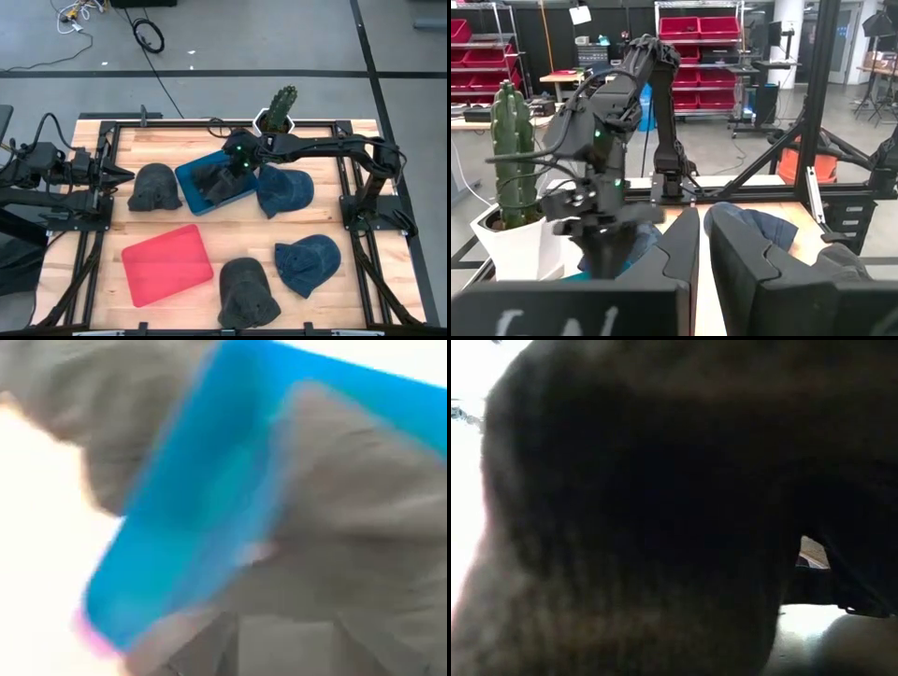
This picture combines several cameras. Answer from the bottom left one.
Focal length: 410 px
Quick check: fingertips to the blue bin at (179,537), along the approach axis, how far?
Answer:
15.6 centimetres.
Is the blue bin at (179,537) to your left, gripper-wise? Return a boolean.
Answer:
True
